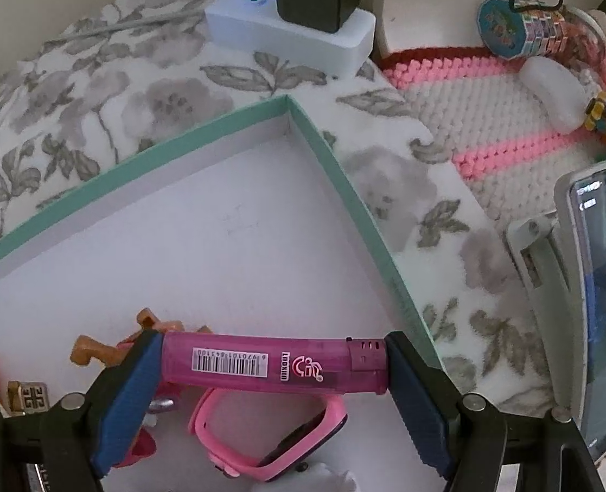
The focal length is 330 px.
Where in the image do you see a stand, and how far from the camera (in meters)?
[547, 286], 0.155 meters

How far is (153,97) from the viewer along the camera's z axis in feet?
0.642

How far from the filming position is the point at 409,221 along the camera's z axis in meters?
0.165

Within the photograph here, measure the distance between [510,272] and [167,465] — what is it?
202 millimetres

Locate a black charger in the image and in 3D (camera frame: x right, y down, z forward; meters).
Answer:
[297, 19], at (0.000, -0.139, 0.172)

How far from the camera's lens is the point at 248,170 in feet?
0.568

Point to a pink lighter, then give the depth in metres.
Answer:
[275,363], 0.103 metres

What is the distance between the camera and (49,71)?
221 millimetres

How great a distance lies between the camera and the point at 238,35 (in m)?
0.198

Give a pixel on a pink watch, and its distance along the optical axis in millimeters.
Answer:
(269, 436), 132 millimeters

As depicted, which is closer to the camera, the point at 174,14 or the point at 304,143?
the point at 304,143

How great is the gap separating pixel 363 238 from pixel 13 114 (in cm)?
32.6

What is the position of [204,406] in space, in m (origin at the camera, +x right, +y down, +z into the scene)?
(-0.040, 0.068, 0.125)

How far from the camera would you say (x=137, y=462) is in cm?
12.7

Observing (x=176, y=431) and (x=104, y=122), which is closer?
(x=176, y=431)

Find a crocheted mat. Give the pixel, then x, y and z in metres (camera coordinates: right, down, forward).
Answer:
[481, 122], at (0.128, -0.086, 0.201)

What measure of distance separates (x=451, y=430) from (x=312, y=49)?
207mm

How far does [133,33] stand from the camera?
0.225 metres

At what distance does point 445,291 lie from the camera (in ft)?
0.506

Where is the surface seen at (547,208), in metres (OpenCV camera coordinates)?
(0.166, -0.024, 0.180)

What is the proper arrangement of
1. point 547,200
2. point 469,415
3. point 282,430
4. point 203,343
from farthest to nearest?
point 547,200, point 282,430, point 203,343, point 469,415

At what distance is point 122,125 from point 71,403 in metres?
0.187
